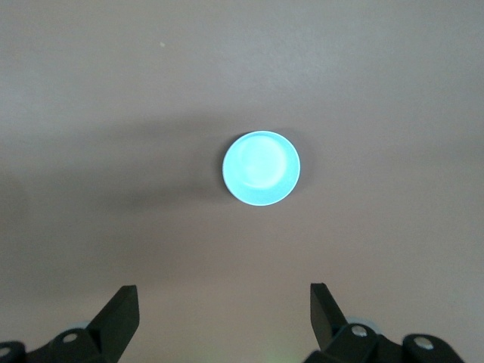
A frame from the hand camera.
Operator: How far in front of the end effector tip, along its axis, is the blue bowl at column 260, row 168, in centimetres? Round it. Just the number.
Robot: 35
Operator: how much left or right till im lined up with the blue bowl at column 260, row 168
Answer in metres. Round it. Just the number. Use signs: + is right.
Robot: +0.04
